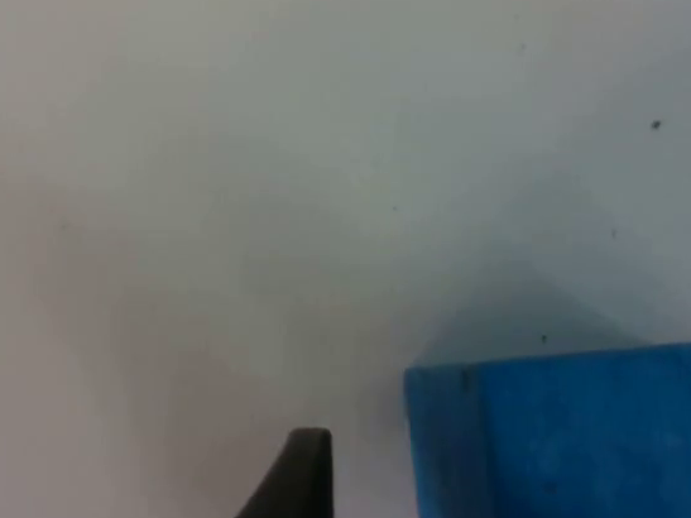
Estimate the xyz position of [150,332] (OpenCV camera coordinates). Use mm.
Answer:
(-35, 13, 140)

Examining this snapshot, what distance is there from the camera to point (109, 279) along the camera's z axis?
0.141 metres

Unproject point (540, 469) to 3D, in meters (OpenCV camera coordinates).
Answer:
(0.022, 0.024, 0.089)

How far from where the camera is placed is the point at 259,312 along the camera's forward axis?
142mm

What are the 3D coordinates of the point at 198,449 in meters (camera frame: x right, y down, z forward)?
(-0.026, 0.034, 0.137)

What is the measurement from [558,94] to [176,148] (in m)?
0.076

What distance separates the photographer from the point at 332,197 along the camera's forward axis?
0.147 m

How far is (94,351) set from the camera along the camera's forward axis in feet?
0.455

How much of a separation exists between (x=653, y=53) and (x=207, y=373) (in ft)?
0.356

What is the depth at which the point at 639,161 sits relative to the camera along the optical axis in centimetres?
15.3

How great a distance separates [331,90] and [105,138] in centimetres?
4.4

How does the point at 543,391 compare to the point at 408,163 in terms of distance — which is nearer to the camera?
the point at 543,391

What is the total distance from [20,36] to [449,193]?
86 millimetres

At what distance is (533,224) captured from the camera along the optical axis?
14.9cm

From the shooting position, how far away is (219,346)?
0.462 ft

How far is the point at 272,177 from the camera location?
0.483 ft

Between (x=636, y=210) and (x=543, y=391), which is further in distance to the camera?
(x=636, y=210)

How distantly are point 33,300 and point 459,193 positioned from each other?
0.081 meters

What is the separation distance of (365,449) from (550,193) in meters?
0.060

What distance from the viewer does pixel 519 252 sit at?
0.486 feet

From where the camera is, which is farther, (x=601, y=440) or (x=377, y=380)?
(x=377, y=380)
